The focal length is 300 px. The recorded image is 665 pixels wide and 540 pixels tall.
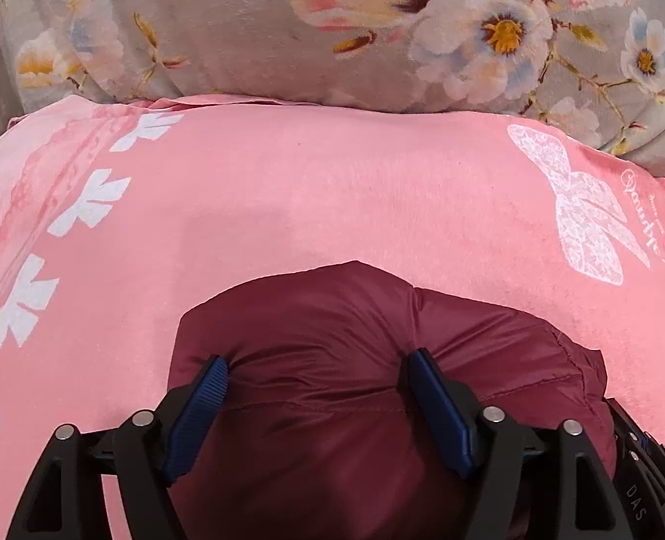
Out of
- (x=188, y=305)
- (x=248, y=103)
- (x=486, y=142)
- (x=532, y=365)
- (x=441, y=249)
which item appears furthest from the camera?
(x=248, y=103)

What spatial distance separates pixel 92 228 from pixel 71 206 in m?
0.07

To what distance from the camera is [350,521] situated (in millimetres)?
73

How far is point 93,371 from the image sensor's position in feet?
0.51

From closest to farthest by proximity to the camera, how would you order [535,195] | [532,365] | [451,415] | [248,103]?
1. [451,415]
2. [532,365]
3. [535,195]
4. [248,103]

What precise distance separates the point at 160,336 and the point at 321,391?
13.7 cm

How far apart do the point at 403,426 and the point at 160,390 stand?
14.6 cm

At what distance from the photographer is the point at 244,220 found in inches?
9.89

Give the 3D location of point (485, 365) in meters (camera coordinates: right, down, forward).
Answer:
(0.065, 0.040, 0.111)

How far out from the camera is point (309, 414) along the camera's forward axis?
0.328 feet

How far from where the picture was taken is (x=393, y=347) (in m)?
0.12

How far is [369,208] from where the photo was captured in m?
0.25

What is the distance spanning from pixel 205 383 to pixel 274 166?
24.6cm

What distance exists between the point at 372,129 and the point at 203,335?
30.1cm

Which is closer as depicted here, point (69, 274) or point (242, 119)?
point (69, 274)

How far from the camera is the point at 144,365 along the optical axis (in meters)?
0.16

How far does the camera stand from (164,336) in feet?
0.59

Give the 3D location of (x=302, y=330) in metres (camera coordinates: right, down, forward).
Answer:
(-0.012, 0.023, 0.113)

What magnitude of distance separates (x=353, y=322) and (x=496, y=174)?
0.880 ft

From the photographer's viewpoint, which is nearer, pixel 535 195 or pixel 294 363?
pixel 294 363

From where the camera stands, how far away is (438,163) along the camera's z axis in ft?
0.90

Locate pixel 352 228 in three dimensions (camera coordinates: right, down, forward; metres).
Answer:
(0.016, -0.034, 0.243)
